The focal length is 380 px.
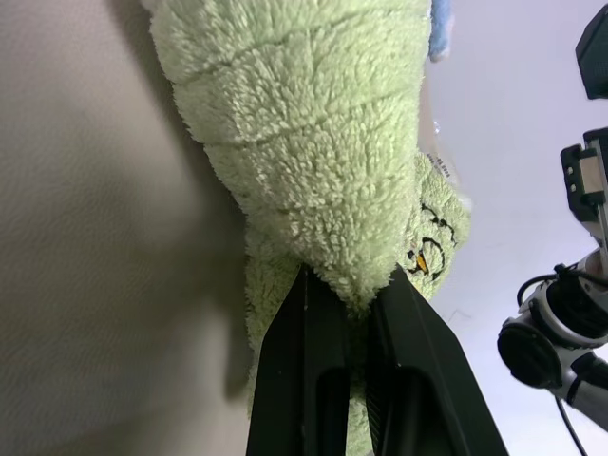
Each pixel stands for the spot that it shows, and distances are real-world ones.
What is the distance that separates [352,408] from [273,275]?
0.03 m

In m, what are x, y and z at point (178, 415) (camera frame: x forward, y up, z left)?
(0.089, -0.044, 0.030)

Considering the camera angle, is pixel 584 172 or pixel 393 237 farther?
pixel 584 172

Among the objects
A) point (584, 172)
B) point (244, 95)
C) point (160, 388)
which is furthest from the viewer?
point (584, 172)

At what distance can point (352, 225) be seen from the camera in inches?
2.58

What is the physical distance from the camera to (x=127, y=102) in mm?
71

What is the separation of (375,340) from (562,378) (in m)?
0.35

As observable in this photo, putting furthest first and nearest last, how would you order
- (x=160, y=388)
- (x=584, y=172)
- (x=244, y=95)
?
(x=584, y=172) → (x=160, y=388) → (x=244, y=95)

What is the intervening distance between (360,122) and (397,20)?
0.82 inches

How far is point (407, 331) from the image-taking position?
6.4 centimetres

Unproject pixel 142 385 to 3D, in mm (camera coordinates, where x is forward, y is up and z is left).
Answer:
(81, -34, 35)

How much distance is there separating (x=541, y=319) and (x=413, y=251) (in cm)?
28.1

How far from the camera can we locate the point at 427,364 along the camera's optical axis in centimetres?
6.2

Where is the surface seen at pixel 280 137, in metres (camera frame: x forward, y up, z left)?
(0.062, 0.015, 0.004)

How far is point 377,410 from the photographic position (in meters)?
0.07

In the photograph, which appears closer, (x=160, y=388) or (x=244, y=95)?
(x=244, y=95)

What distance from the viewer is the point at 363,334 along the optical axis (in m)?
0.07

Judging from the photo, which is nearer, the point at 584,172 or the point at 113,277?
the point at 113,277

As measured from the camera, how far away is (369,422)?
0.242 feet

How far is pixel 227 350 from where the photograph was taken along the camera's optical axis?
0.335 ft

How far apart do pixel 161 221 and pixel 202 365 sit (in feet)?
0.13

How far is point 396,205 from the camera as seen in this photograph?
6.8 centimetres

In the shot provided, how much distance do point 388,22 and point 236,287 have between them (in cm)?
7.2
